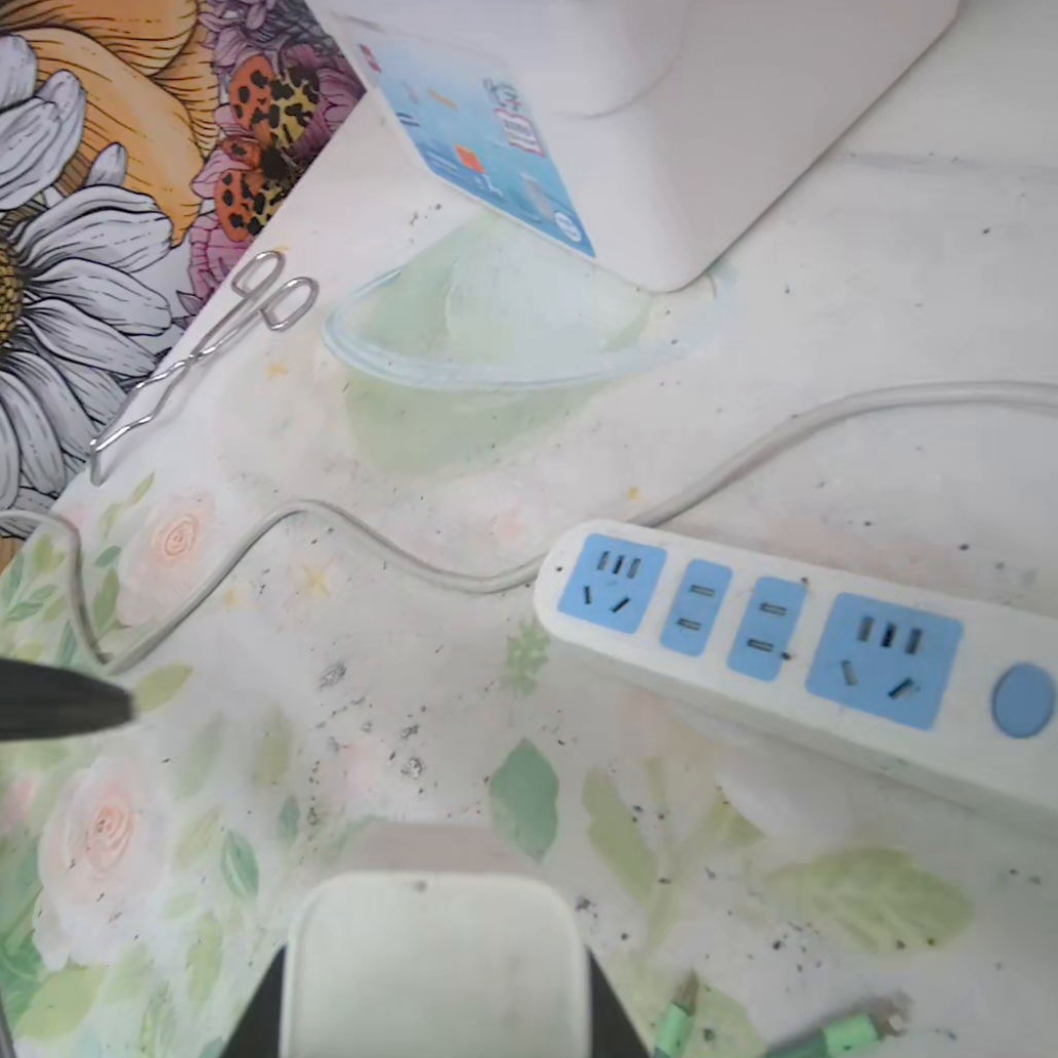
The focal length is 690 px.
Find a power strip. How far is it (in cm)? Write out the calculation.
Position in the image: (1056, 723)
Endpoints: (855, 763), (895, 584)
Size in the image = √((895 − 855)² + (763 − 584)²) = 183 px
Real size ≈ 5.4 cm
Depth = focal length × real size ÷ size in the image = 690 × 5.4 ÷ 183 = 20.4 cm
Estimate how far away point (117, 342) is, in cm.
60.4
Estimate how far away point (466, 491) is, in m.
0.360
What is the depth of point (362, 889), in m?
0.081
